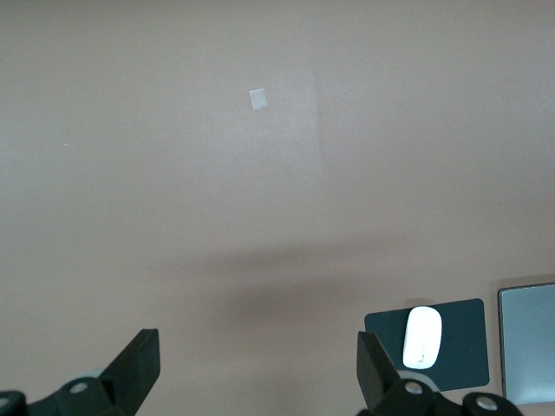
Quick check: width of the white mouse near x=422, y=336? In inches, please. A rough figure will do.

I'd put it at 2 inches.

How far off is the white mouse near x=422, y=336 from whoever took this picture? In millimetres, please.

560 millimetres, roughly.

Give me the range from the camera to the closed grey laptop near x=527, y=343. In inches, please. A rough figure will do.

Depth: 22 inches.

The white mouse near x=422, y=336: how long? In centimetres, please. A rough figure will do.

11 centimetres end to end.

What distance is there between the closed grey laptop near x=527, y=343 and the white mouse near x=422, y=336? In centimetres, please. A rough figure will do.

Around 19 centimetres, point to point.

